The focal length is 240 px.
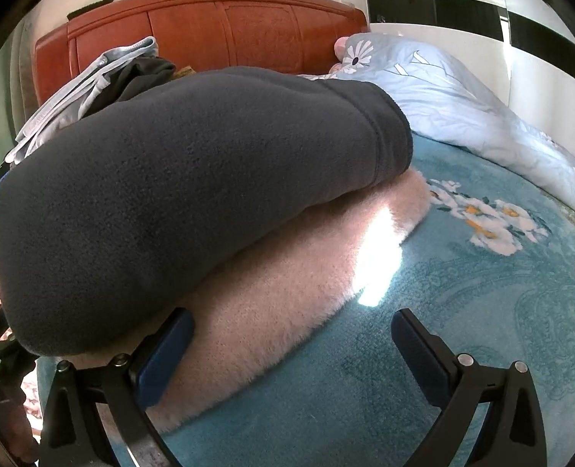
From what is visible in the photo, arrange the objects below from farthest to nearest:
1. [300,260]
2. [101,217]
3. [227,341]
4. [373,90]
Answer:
[373,90] > [300,260] > [227,341] > [101,217]

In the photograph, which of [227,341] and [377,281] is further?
[377,281]

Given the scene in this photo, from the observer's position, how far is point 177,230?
0.072 metres

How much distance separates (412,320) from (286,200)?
0.077 metres

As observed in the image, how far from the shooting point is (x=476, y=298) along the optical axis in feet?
0.426

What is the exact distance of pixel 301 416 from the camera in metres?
0.094

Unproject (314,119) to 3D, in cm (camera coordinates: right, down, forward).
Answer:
(1.3, -5.6, 10.4)

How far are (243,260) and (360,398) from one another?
0.325ft

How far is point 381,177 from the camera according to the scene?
0.497 ft

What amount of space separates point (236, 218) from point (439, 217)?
0.722 feet

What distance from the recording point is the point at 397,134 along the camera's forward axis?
146 millimetres

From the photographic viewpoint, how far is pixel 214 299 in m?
0.108

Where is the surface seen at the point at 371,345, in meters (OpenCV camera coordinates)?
(0.050, 0.066, 0.121)

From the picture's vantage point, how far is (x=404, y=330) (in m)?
0.089

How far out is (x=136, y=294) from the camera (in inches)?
2.71

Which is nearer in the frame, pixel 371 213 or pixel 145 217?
pixel 145 217

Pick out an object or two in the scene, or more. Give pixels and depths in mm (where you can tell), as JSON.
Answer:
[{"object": "red wooden headboard", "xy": [216, 30]}, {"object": "beige garment", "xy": [277, 297], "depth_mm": 115}, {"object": "light blue floral duvet", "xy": [464, 106], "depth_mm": 447}, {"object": "grey fleece", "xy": [185, 194], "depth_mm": 71}]

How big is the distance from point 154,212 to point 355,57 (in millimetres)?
1107
